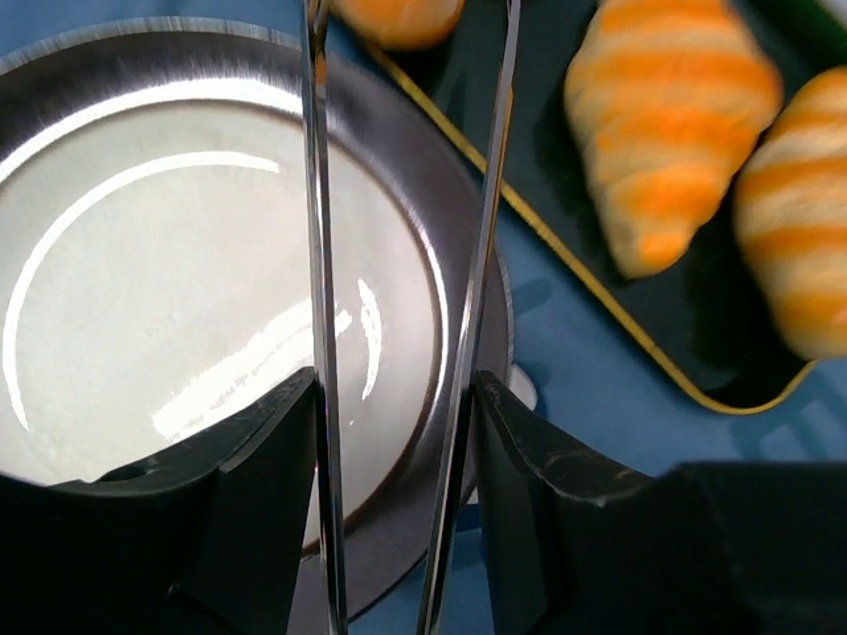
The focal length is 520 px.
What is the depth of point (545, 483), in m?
0.068
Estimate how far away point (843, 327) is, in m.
0.187
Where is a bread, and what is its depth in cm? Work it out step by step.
Pixel: (675, 91)
Opposite edges: (568, 71), (734, 175)
Apparent span = sqrt((734 - 568)^2 + (175 - 71)^2) = 196 px
True span ≈ 7.7 cm
Distance = focal length * true span / apparent span = 520 * 7.7 / 196 = 20.4 cm
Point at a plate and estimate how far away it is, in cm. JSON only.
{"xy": [156, 310], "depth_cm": 19.1}
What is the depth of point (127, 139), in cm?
19.6
